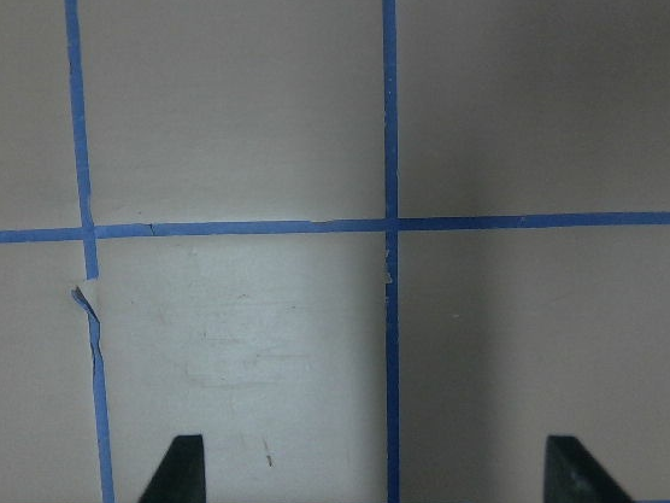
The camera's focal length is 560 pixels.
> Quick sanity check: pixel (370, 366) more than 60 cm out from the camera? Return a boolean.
False
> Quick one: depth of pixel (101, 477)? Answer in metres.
0.471 m
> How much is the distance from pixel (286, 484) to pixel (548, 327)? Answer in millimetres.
252 mm
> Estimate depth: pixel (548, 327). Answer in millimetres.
449 mm
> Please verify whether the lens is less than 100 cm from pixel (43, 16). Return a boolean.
True
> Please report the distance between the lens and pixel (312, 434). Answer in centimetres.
46.4 cm
